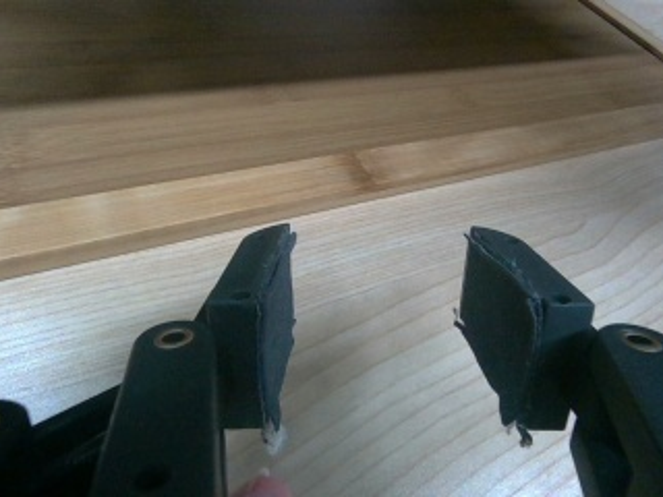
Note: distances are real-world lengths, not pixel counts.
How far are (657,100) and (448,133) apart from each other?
0.17 metres

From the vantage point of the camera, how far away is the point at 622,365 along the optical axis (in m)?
0.06

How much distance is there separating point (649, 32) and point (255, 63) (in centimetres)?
32.5

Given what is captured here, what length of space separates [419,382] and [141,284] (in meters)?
0.10

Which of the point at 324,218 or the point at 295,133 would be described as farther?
the point at 295,133

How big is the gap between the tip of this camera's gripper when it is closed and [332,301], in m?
0.04

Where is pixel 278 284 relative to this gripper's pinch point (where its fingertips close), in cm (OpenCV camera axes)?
(-2.1, -0.1, -2.6)

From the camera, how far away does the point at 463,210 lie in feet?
0.65

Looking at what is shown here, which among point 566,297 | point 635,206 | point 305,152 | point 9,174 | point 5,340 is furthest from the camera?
point 635,206

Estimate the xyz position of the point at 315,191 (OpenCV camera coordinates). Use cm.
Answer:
(-0.6, -2.2, 17.5)

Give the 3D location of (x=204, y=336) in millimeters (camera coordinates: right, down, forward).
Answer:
(-20, 14, 71)

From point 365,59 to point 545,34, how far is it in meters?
0.16

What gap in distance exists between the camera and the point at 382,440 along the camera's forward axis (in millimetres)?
130

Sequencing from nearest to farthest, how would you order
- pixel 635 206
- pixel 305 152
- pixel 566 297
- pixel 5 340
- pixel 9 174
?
pixel 566 297
pixel 5 340
pixel 9 174
pixel 305 152
pixel 635 206

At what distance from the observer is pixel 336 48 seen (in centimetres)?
25.3

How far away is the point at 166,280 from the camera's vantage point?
0.15m

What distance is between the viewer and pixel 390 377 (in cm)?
14.3

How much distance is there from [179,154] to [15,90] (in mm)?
74

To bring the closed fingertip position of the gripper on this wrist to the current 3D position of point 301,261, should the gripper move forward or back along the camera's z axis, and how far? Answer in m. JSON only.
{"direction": "forward", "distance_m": 0.051}

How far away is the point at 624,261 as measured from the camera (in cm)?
19.6

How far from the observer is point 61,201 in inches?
5.87

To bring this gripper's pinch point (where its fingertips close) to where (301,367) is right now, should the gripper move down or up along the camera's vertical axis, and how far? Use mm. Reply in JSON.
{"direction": "down", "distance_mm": 29}

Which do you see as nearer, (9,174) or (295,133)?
(9,174)

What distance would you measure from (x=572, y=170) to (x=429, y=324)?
0.14 metres

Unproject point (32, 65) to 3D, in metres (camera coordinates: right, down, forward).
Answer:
(-0.130, -0.080, 0.196)

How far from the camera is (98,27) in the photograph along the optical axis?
222 millimetres
